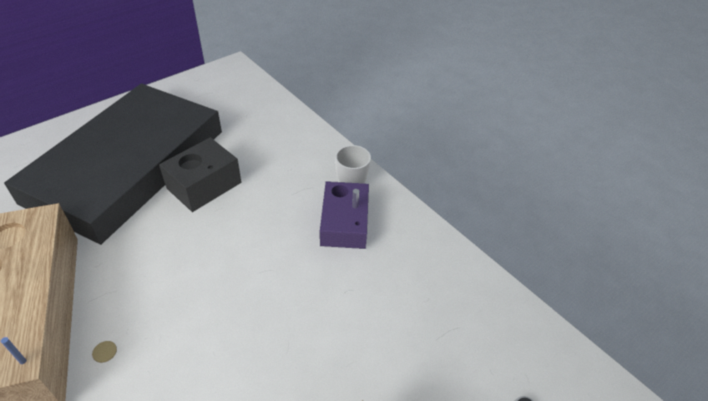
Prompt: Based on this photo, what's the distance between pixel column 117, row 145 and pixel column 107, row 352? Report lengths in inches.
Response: 11

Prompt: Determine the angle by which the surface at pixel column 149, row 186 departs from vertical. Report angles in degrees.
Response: 0

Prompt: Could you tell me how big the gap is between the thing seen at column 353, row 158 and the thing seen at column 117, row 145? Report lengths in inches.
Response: 7

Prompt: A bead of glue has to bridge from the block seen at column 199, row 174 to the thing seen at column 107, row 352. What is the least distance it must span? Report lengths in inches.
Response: 7

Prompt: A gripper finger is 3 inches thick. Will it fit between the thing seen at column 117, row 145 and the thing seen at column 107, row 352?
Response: yep

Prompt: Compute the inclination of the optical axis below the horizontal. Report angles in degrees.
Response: 46

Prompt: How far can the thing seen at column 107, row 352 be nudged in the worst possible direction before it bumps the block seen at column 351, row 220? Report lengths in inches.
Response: 10

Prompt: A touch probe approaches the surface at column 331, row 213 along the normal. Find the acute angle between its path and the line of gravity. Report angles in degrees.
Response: 0

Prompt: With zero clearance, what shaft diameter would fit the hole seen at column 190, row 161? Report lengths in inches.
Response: 1

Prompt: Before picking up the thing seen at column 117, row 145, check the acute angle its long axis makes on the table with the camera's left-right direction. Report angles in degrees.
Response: 64

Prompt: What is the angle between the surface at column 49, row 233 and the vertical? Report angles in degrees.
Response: 90

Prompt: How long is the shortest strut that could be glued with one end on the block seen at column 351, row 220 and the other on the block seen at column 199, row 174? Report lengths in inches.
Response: 5

